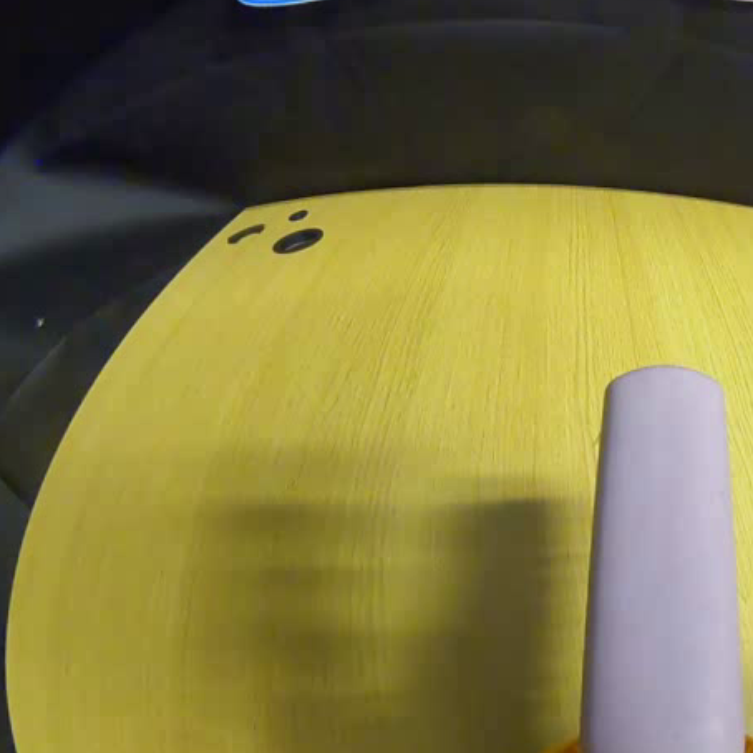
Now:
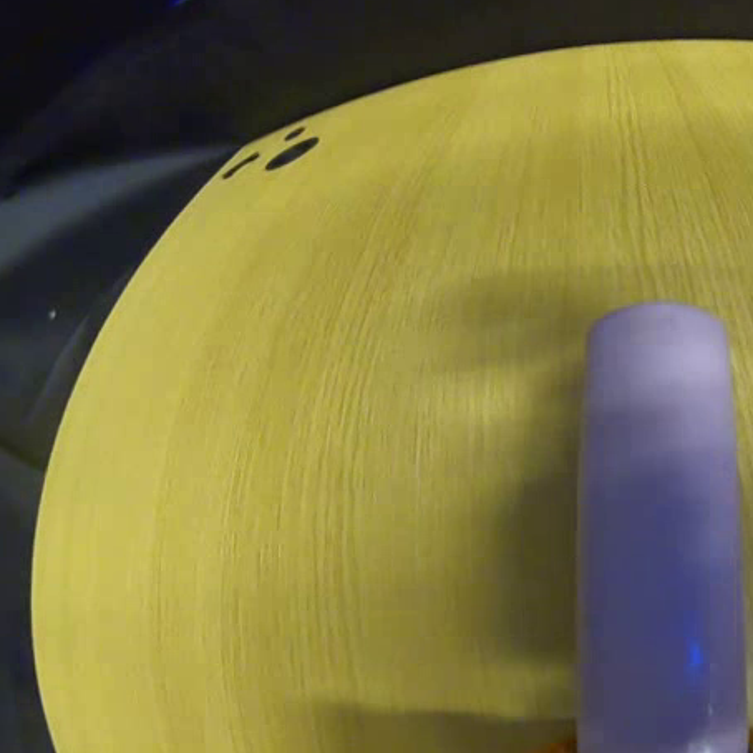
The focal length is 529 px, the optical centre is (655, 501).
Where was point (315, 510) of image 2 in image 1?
[358, 572]
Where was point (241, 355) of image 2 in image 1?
[275, 435]
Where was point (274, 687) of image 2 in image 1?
[310, 705]
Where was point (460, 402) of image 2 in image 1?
[476, 508]
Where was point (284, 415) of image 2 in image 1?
[324, 495]
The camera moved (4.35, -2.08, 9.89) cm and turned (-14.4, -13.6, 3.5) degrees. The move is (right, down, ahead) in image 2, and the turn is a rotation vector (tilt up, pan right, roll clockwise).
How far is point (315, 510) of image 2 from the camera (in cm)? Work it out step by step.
Same point in image 1: (358, 572)
Lens distortion: too large to triangulate
Depth by eye ≈ 18.2 cm
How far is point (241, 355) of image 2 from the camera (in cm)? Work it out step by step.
Same point in image 1: (275, 435)
Lens distortion: too large to triangulate
Depth by eye ≈ 21.6 cm
